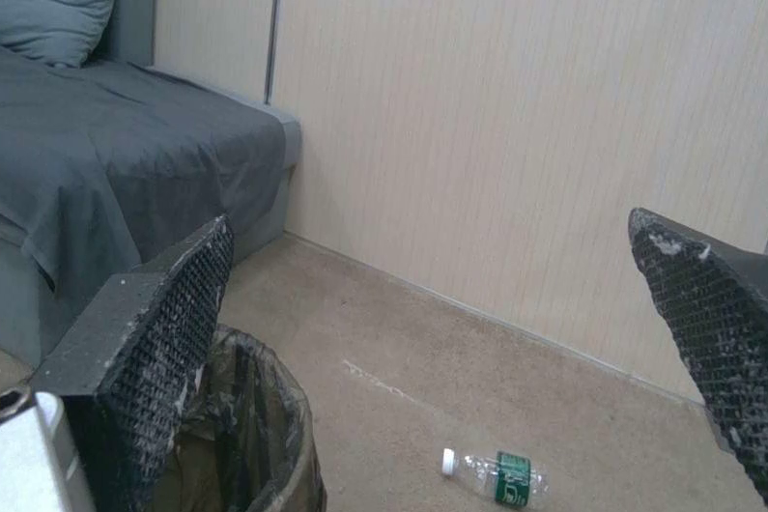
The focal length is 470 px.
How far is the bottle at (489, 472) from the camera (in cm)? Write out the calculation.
Physical span ≈ 19.4 cm
Edges: (442, 457), (546, 491)
Apparent span = √((546 - 442)² + (491 - 457)²) = 109 px
Distance from the camera = focal length × physical span / apparent span = 470 × 19.4 / 109 = 83.7 cm
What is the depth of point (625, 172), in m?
1.148
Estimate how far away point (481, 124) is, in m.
1.254
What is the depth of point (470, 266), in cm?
134.4
